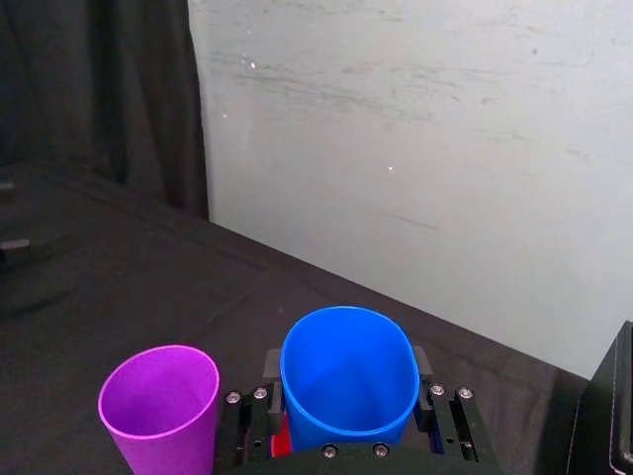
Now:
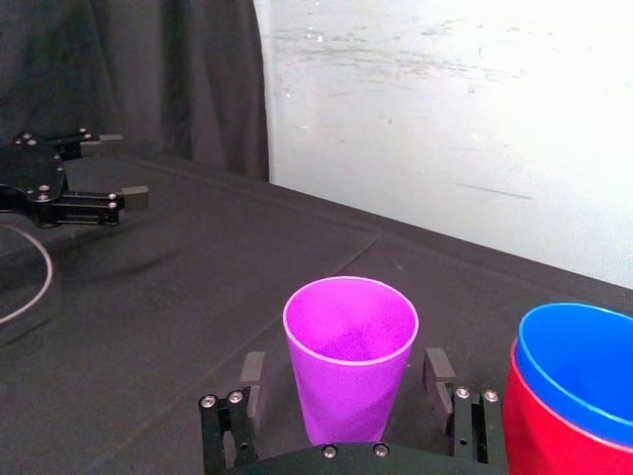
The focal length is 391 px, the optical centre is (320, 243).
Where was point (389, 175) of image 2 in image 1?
[317, 199]
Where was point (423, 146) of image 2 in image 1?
[347, 175]
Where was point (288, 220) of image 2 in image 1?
[193, 255]
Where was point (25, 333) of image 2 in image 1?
out of view
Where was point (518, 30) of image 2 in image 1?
[425, 77]
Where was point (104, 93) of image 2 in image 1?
[30, 109]
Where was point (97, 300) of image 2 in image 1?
out of view
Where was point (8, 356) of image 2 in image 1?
out of view
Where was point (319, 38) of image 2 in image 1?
[252, 64]
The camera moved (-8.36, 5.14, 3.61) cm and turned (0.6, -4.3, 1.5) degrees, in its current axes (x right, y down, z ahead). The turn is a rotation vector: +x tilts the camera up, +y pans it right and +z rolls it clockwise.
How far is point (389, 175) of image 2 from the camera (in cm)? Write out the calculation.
In image 1: (317, 199)
Lens distortion: small
Without the rotation = (317, 199) rotated by (-0.6, 4.3, -1.5) degrees = (345, 203)
Parallax in x = 345 − 389 = -44 px
Pixels from centre = 345 − 320 = 25 px
Depth = (focal length × move right − pixels from centre × move ahead) ÷ parallax = (391 × (-8.36) − 25 × 3.61) ÷ (-44) = (-3268.76 − 90.25) ÷ (-44) = -3359.01 ÷ (-44) = 76.3 cm
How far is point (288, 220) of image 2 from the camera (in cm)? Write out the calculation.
In image 1: (193, 255)
Lens distortion: small
Without the rotation = (193, 255) rotated by (-0.6, 4.3, -1.5) degrees = (225, 262)
Parallax in x = 225 − 288 = -63 px
Pixels from centre = 225 − 320 = -95 px
Depth = (focal length × move right − pixels from centre × move ahead) ÷ parallax = (391 × (-8.36) − (-95) × 3.61) ÷ (-63) = (-3268.76 − (-342.95)) ÷ (-63) = -2925.81 ÷ (-63) = 46.4 cm
